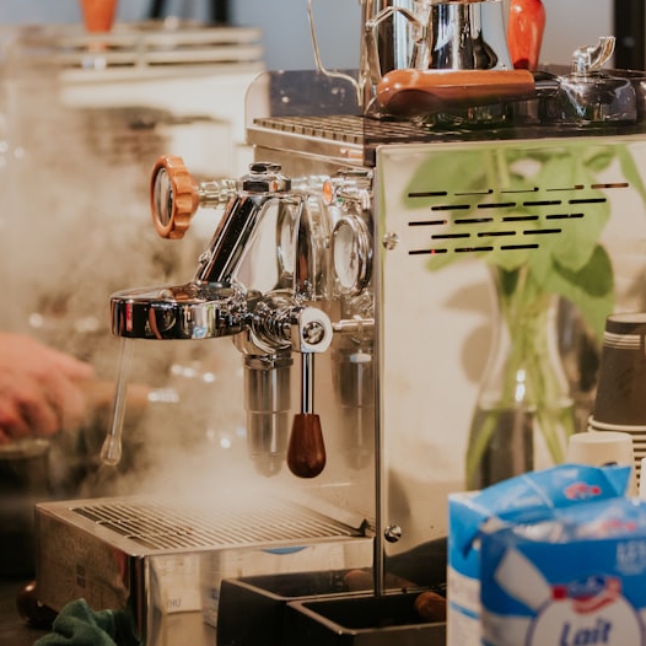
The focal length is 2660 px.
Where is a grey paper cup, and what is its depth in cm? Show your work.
Location: (636, 371)
Edge pixels: (631, 424), (640, 313)
Apparent size = √((640 - 631)² + (424 - 313)²) = 111 px
Actual size ≈ 9.0 cm
Distance = focal length · actual size / apparent size = 2660 · 9.0 / 111 = 215.7 cm
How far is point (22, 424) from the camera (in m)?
2.69
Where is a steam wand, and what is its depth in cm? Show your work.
Location: (117, 410)
Edge pixels: (109, 466), (127, 339)
Apparent size = √((127 - 109)² + (466 - 339)²) = 128 px
Actual size ≈ 10.3 cm
Distance = focal length · actual size / apparent size = 2660 · 10.3 / 128 = 214.0 cm
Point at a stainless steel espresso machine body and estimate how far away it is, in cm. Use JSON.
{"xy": [386, 322], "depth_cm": 210.8}
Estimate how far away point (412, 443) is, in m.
2.12
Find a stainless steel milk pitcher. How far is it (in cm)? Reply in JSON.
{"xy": [392, 31], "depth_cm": 222.4}
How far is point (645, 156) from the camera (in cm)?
217.6
